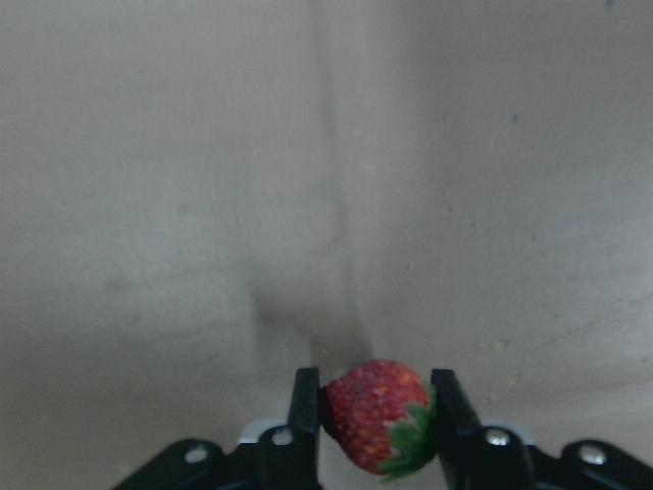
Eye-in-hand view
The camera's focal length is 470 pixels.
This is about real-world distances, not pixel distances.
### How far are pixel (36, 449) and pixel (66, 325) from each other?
My estimate is 4.6 centimetres.

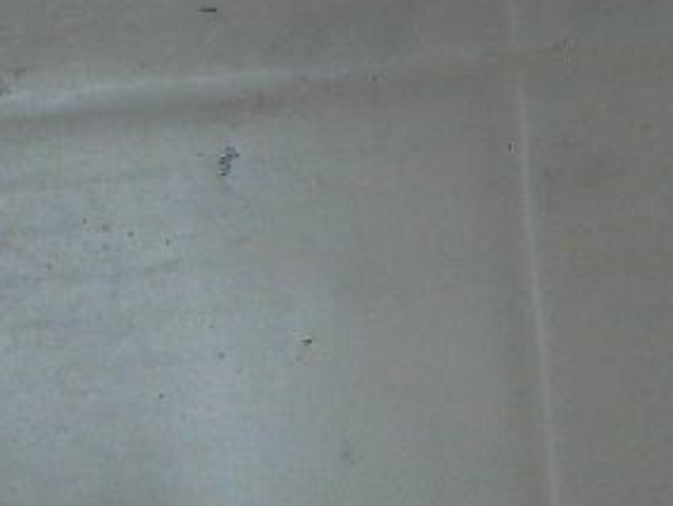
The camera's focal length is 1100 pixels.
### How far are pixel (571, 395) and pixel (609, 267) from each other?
My estimate is 5.8 centimetres.

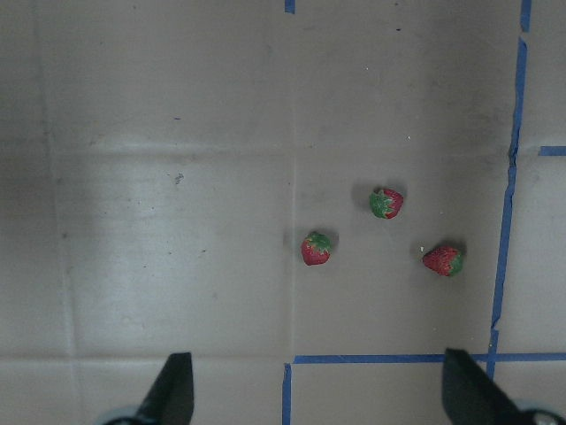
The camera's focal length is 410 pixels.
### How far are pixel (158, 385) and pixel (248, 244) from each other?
My estimate is 32.7 centimetres.

